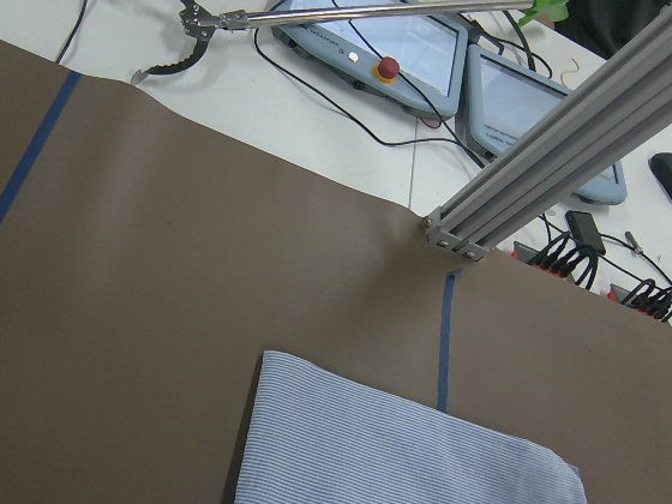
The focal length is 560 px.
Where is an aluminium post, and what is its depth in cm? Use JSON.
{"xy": [552, 131], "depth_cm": 43.1}
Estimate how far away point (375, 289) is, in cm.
52.0
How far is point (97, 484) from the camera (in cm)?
36.6
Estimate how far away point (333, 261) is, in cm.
51.5
